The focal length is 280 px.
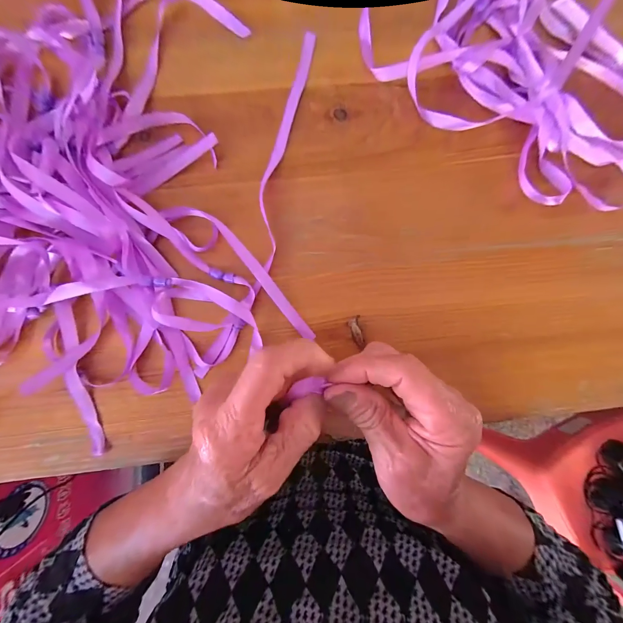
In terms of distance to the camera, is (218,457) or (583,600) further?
(583,600)

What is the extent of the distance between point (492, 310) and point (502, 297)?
0.016 meters

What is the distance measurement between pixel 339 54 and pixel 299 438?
0.314 metres

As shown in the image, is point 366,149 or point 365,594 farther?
point 366,149

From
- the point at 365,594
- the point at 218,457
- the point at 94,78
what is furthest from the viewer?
the point at 94,78

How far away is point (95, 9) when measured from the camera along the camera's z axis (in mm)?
237

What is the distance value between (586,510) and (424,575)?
80.2cm

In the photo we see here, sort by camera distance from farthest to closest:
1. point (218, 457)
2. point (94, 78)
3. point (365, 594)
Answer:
point (94, 78), point (365, 594), point (218, 457)

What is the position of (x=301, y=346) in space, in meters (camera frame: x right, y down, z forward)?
(-0.005, 0.018, 0.143)

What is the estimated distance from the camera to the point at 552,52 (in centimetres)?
24.6

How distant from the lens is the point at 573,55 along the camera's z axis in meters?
0.243

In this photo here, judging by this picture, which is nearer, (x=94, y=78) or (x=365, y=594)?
(x=365, y=594)

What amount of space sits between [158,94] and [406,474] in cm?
33.9

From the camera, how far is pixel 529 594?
0.203 metres

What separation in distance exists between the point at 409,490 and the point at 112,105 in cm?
34.6

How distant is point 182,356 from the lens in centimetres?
22.6

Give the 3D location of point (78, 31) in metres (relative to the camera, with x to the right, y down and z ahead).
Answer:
(-0.197, -0.237, 0.238)

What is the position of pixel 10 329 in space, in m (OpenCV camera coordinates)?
(-0.234, 0.014, 0.219)

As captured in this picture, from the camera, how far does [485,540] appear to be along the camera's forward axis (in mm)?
205

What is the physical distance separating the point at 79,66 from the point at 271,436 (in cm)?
32.0

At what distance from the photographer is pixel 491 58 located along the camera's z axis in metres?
0.231

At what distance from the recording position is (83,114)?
0.216 meters

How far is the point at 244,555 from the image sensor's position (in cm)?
21.2
